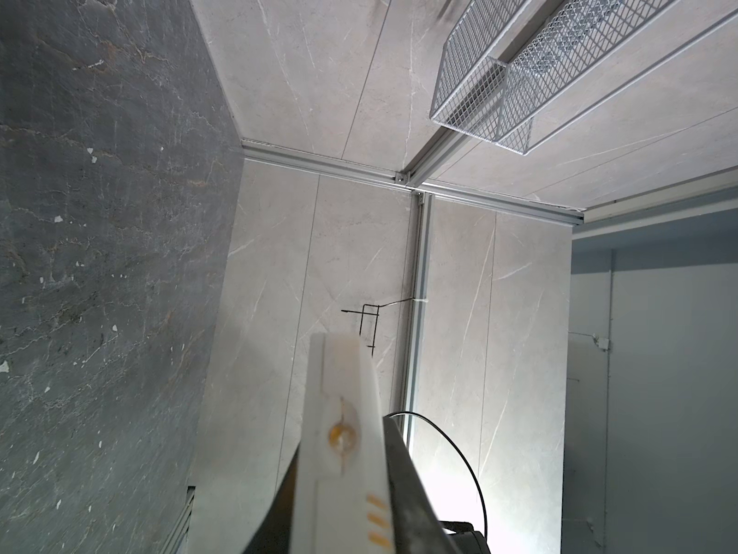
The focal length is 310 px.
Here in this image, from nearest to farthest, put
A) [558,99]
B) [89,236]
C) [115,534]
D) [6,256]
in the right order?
[6,256] → [89,236] → [115,534] → [558,99]

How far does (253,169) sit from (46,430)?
0.64 metres

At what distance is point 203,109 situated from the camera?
410 mm

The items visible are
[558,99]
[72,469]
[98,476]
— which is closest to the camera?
[72,469]

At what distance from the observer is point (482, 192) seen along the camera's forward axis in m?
0.86

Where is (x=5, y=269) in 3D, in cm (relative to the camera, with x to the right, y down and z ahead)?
(-20.7, -0.4, 16.4)

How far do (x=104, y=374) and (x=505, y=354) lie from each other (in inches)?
34.29

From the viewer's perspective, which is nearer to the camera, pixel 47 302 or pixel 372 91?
pixel 47 302

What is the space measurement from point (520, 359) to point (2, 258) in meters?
0.98

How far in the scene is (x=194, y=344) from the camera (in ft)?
1.74

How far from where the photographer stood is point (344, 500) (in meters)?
0.06

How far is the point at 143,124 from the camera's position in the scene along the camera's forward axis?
274mm

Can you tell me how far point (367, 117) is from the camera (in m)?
0.58

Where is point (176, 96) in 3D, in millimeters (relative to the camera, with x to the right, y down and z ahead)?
(-216, -189, 327)

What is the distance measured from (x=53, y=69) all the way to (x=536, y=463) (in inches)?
44.00

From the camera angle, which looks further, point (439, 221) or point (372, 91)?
point (439, 221)

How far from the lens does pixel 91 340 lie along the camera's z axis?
0.825 feet

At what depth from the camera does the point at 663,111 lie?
1.580 feet

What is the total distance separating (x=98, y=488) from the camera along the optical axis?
298 mm

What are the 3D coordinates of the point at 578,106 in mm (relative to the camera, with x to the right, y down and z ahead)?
(323, -248, 488)

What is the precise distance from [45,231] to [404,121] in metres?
0.54

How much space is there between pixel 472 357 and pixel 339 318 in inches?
14.67
